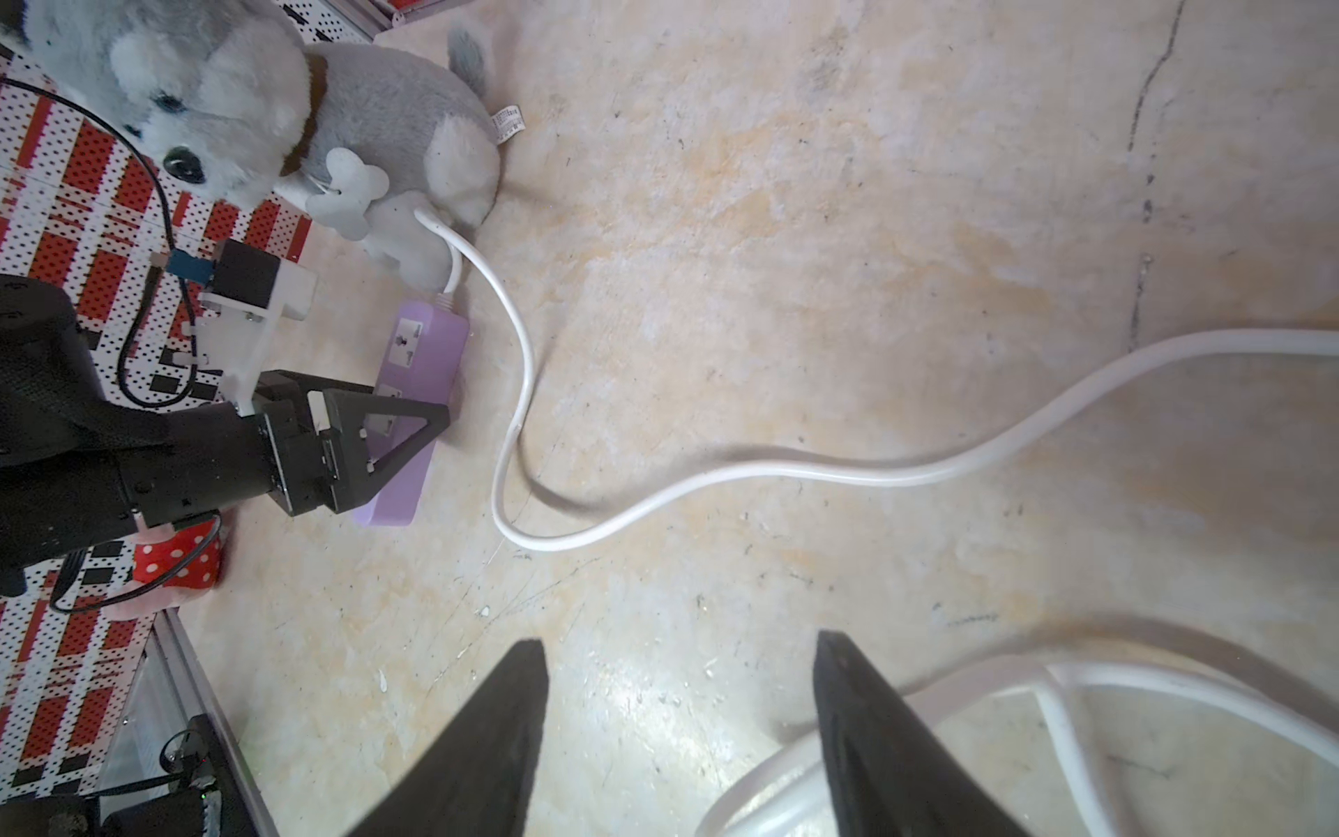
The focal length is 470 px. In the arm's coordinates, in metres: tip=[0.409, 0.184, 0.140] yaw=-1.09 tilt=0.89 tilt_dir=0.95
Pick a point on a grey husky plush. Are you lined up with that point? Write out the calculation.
Grey husky plush: pixel (291, 95)
Going straight down, the gripper lands at: (822, 622)
Gap right in the picture: about -0.246 m
Gap up in the picture: about 0.263 m
Picture right, in the arm's axes = (cos(yaw), sin(yaw)) = (cos(-1.09), sin(-1.09)) = (0.462, -0.887)
Picture up, in the arm's axes = (-sin(yaw), cos(yaw)) = (0.887, 0.462)
Move = gap right * picture right + gap up * picture up = -0.246 * (0.462, -0.887) + 0.263 * (0.887, 0.462) = (0.120, 0.340) m
Target = tip + move = (0.409, 0.184) + (0.120, 0.340) = (0.529, 0.524) m
Distance to move = sqrt(0.120^2 + 0.340^2) = 0.361 m
Lined up (within 0.02 m)? 0.361 >= 0.02, so no
